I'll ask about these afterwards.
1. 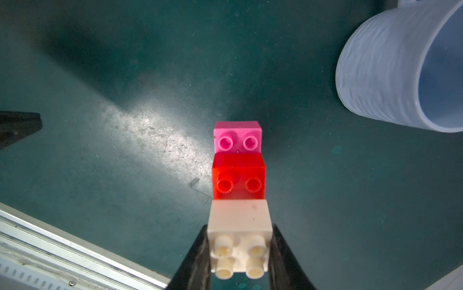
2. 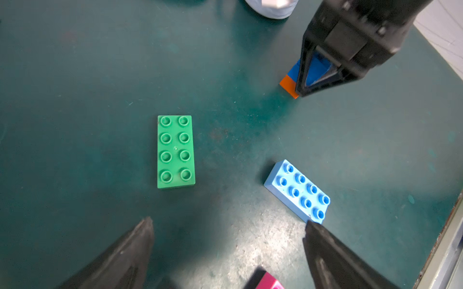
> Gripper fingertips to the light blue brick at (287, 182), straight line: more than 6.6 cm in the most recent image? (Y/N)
Y
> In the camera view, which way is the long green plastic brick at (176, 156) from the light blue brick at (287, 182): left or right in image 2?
Left
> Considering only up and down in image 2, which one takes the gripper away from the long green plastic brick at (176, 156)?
Down
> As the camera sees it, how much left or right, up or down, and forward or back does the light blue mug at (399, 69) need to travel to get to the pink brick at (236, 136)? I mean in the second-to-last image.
11.6 cm to the left, 4.4 cm down and 0.5 cm back
